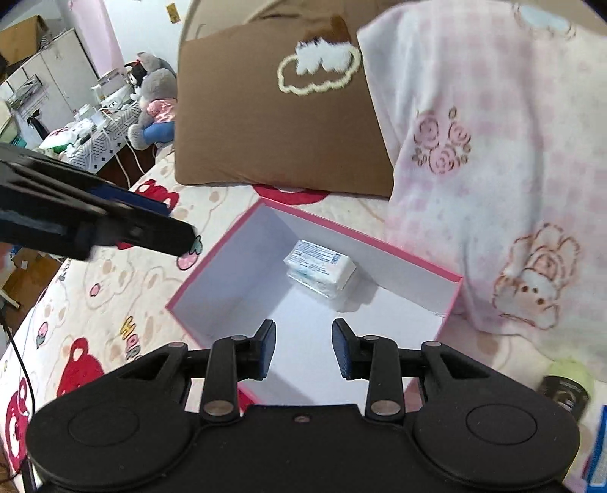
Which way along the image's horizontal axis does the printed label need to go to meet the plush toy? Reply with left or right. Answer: Left.
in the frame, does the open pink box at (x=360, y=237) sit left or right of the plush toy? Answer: Right.
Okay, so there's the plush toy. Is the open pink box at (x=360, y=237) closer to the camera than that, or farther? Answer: Closer.
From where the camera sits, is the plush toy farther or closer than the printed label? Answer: Farther.
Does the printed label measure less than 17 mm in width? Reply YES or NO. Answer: NO.
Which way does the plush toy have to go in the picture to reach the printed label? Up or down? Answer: Down.
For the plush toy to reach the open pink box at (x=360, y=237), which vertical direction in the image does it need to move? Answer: Down.
